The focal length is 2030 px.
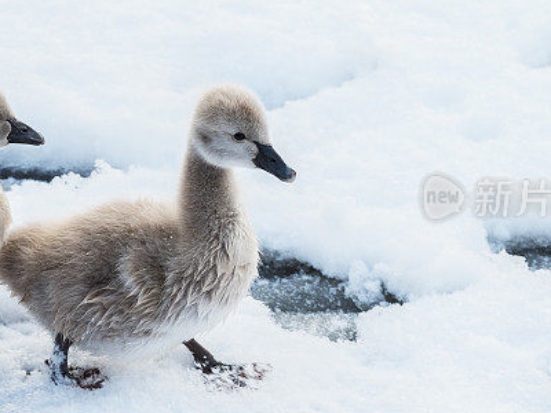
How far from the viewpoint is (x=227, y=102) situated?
8209mm

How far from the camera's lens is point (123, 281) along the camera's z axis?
816 cm

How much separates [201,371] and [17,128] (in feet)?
4.35

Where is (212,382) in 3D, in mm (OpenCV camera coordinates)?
(-266, 746, 8626)

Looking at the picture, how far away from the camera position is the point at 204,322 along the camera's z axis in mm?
8412

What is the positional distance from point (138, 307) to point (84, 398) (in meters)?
0.46

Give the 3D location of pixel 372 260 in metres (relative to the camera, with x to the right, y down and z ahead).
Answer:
(0.48, 0.27, 10.07)

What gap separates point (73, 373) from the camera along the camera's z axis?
8589mm

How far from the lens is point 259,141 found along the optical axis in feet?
27.1

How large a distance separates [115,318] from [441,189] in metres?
3.16

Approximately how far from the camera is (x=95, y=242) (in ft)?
27.2

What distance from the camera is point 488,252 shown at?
1017 cm

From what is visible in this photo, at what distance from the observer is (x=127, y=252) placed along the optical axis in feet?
27.1

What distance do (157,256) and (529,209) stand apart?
300cm

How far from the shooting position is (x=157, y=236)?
330 inches

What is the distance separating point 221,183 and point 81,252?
65 centimetres

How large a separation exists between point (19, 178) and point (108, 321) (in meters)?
3.14

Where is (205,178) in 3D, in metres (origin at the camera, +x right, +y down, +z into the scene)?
(-0.29, -0.12, 8.39)
